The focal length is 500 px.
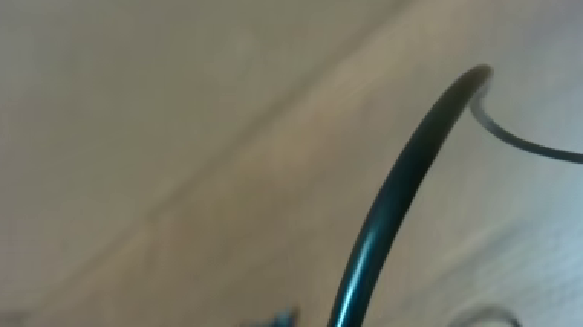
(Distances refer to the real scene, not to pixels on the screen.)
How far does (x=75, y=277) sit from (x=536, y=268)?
809 millimetres

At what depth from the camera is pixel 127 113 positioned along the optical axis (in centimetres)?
56.7

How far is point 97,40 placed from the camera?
47.2 centimetres

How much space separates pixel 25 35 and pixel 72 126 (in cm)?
13.2

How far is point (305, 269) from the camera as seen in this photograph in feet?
1.82

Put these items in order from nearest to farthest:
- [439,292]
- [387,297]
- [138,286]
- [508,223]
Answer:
[508,223]
[439,292]
[387,297]
[138,286]

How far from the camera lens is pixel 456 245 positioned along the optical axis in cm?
43.7

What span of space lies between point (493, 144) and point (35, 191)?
0.55 meters

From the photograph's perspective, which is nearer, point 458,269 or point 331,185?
point 458,269

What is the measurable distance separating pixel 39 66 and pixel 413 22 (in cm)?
36.1

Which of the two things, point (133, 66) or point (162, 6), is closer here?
point (162, 6)

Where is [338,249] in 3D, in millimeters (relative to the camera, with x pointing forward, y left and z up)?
(527, -52, -93)

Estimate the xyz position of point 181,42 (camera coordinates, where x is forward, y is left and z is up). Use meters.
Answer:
(0.498, 0.105, 0.116)

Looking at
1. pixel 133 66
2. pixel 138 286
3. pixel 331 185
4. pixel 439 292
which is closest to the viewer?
pixel 439 292

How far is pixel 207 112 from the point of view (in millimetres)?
602

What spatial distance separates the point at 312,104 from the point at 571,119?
0.28 m

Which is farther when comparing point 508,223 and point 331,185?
point 331,185

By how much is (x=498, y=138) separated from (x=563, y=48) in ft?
0.29

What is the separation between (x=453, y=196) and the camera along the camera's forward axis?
1.463 feet

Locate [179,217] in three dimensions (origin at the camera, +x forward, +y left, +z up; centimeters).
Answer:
(73.2, 16.0, -8.0)

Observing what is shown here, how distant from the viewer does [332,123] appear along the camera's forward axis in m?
0.56

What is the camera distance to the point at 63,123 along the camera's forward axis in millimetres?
554

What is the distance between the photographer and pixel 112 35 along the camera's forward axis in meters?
0.47
